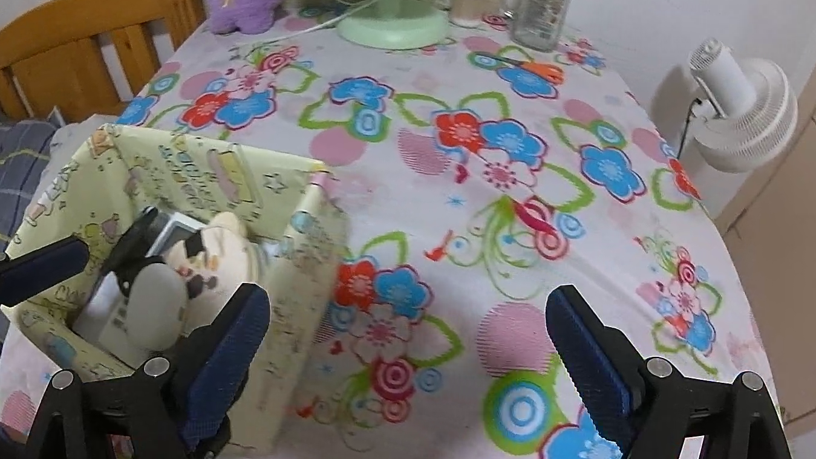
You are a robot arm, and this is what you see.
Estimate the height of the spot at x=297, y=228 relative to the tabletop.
Approx. 3.8 inches.
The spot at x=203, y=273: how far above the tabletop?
Approx. 1.9 inches.
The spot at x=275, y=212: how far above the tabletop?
Approx. 2.2 inches.
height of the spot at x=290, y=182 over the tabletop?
Approx. 3.2 inches.
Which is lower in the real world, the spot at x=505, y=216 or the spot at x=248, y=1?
The spot at x=505, y=216.
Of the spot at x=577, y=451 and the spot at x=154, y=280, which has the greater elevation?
The spot at x=154, y=280.
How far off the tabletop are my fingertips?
Approx. 4.5 inches.
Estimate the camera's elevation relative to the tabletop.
Approx. 9.2 inches.
